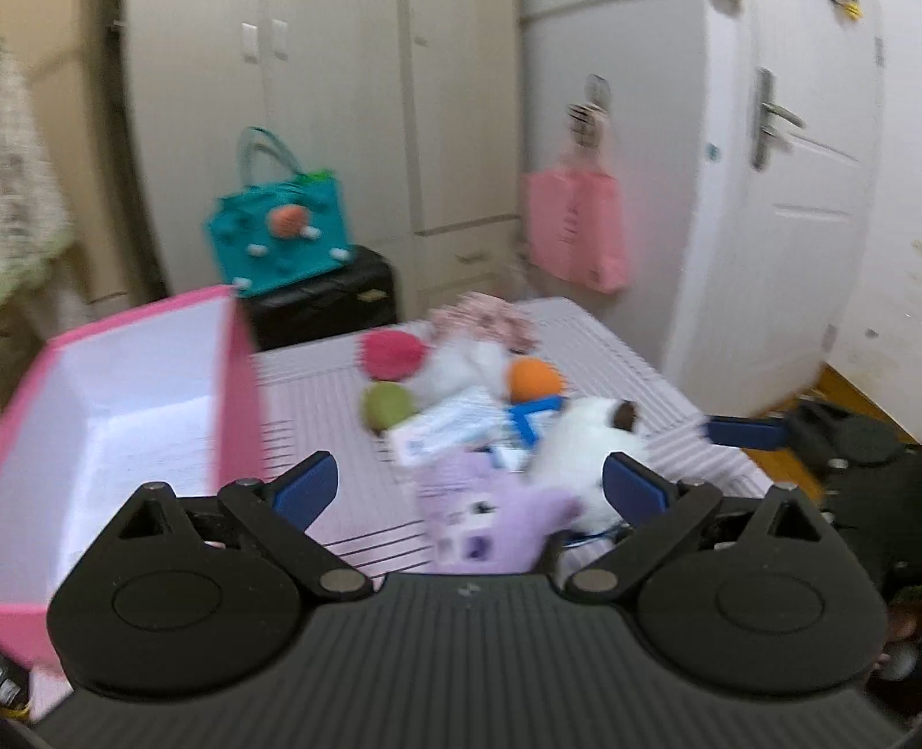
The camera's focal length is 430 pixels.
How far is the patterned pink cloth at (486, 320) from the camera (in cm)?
43.8
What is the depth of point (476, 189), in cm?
119.5
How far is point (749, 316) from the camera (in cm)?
92.5
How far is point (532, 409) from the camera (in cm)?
33.8
